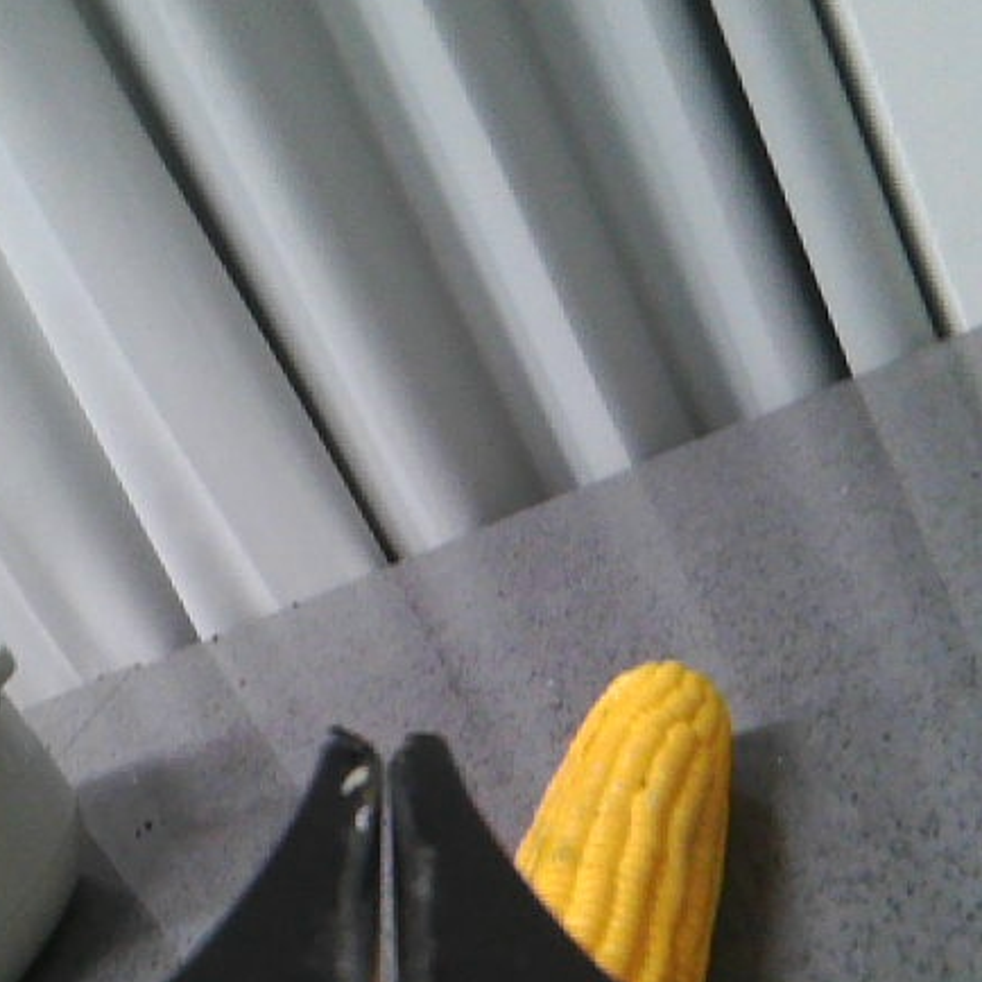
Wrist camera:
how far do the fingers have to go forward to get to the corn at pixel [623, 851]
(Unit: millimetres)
119 millimetres
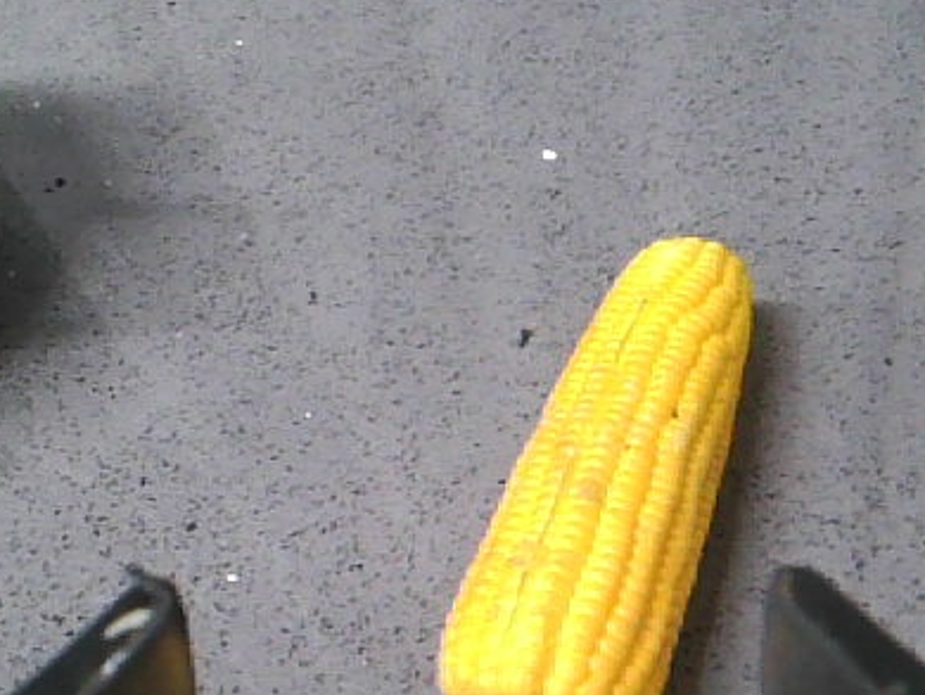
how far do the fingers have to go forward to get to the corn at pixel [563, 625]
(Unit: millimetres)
115 millimetres
